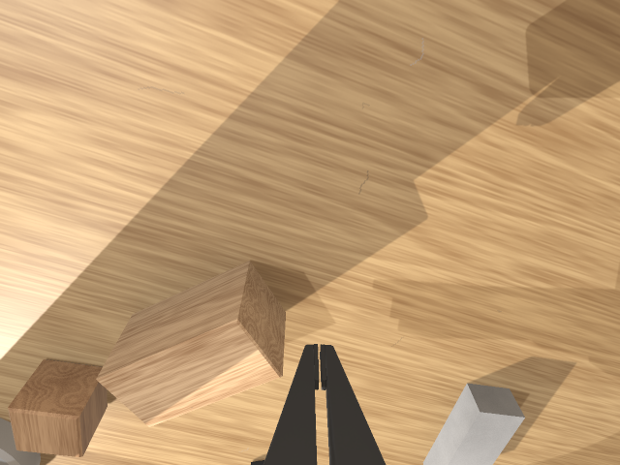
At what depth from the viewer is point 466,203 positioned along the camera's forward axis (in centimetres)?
21.0

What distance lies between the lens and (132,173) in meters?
0.198

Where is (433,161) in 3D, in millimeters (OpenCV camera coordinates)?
(61, -35, 198)

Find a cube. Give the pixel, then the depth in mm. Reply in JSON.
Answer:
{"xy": [58, 409], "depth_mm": 229}

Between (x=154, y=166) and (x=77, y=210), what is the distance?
0.165ft

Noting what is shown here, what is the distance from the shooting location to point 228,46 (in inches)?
6.76

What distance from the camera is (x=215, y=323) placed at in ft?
0.612

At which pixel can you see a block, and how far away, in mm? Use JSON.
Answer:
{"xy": [198, 347], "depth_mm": 187}

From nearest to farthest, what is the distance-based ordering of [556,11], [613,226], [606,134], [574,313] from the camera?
[556,11], [606,134], [613,226], [574,313]

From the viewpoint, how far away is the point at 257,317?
20.0 cm

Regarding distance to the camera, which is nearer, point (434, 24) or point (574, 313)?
point (434, 24)

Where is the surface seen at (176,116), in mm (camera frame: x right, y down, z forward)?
(-62, -53, 185)

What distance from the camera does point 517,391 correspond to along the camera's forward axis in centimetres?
28.0

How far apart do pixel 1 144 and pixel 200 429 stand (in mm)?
222

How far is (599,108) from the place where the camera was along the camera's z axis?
187 millimetres

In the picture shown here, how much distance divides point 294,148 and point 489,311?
6.12 inches

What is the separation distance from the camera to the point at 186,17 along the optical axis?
0.166 meters

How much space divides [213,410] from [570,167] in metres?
0.267

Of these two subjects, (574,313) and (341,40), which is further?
(574,313)
